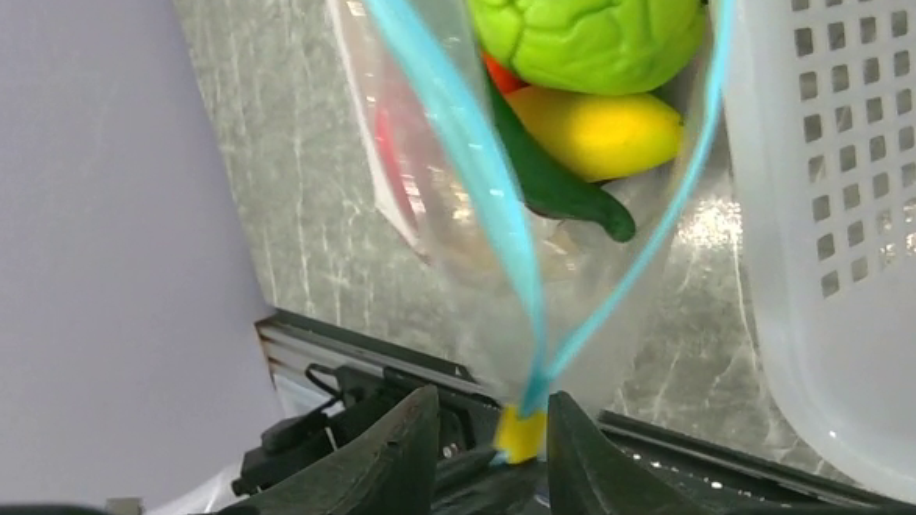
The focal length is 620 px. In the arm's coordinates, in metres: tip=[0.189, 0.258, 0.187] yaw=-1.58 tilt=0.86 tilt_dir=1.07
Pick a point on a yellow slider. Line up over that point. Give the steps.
Yellow slider: at (518, 440)
Spot straight below the gripper: (522, 387)
Offset right in the picture ≈ 0.001 m
Offset up in the picture ≈ -0.015 m
Picture right, in the arm's axes = (cos(yaw), sin(yaw)) = (cos(-1.58), sin(-1.58)) = (-0.009, -1.000)
Picture up, in the arm's axes = (-sin(yaw), cos(yaw)) = (1.000, -0.009)
Move = offset right * picture right + offset up * picture up = 0.001 * (-0.009, -1.000) + (-0.015) * (1.000, -0.009) = (-0.015, -0.001) m
Target = tip + move = (0.189, 0.258) + (-0.015, -0.001) = (0.174, 0.257) m
Length of the move = sqrt((-0.015)^2 + (-0.001)^2) = 0.015 m
Lined up before the move (within 0.02 m)? 0.015 < 0.02, so yes
